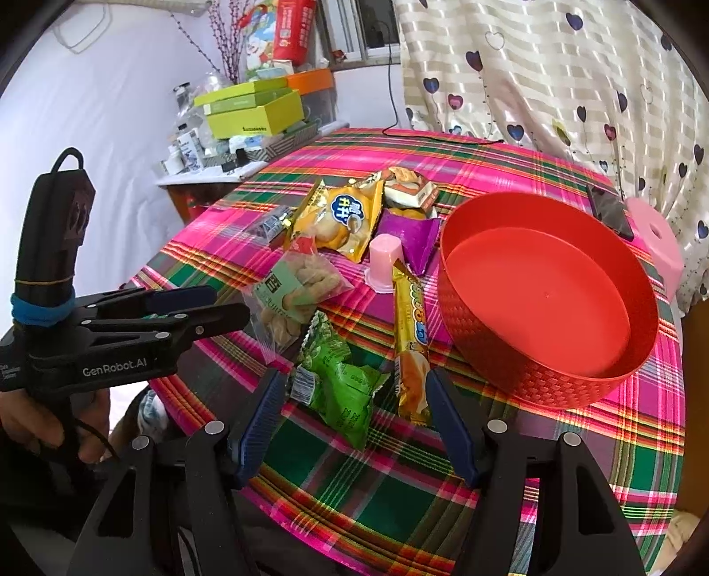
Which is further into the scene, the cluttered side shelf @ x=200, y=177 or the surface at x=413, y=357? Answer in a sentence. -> Of the cluttered side shelf @ x=200, y=177 and the surface at x=413, y=357, the one with the larger depth is the cluttered side shelf @ x=200, y=177.
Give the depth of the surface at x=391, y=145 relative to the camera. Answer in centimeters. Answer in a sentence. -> Measured from the camera, the surface at x=391, y=145 is 52.8 cm away.
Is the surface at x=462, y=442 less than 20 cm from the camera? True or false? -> true
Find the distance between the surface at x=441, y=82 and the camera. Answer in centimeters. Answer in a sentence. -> In this image, the depth of the surface at x=441, y=82 is roughly 50.5 cm.
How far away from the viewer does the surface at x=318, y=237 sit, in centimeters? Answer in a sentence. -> The surface at x=318, y=237 lies at roughly 27.2 cm from the camera.
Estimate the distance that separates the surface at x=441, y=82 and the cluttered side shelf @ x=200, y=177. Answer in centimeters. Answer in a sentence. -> A string stretched from the surface at x=441, y=82 to the cluttered side shelf @ x=200, y=177 would measure 74.2 cm.
